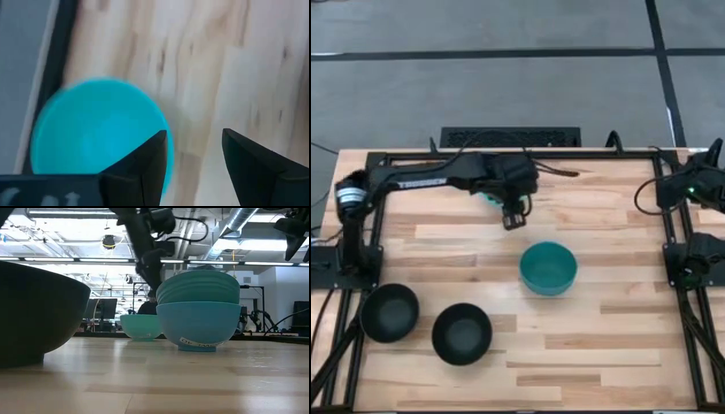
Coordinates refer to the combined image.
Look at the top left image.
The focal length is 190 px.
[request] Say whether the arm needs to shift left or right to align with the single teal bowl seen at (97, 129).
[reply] It's left for the single teal bowl seen at (97, 129).
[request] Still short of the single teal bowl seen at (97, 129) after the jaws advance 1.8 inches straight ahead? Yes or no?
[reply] Yes.
